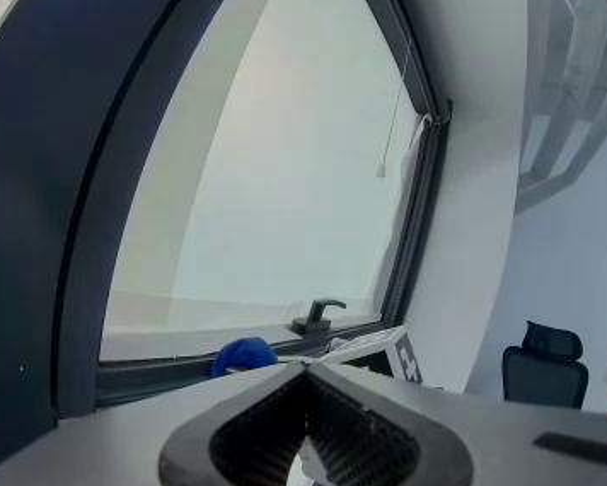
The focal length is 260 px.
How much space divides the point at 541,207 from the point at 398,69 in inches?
60.59

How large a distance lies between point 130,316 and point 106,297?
110 millimetres

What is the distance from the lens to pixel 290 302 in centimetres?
47.6

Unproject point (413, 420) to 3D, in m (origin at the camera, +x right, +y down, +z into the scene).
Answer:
(0.031, 0.051, 0.062)

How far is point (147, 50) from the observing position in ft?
0.43

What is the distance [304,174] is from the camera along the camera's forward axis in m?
0.42

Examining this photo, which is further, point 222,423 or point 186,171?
point 186,171

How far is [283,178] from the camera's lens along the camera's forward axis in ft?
1.27

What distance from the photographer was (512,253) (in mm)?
1428

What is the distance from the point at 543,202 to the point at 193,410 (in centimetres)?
211.2

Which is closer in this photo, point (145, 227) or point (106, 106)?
point (106, 106)

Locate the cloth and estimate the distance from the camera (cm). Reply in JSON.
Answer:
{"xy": [242, 353], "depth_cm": 26.3}

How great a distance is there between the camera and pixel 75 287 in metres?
0.14

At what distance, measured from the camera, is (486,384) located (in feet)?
4.38

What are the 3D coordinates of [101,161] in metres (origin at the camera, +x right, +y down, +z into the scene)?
(-0.129, -0.051, 0.135)

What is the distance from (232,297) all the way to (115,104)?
0.945 feet

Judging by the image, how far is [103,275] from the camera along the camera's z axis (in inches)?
5.95

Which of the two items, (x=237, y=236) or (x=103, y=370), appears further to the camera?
(x=237, y=236)
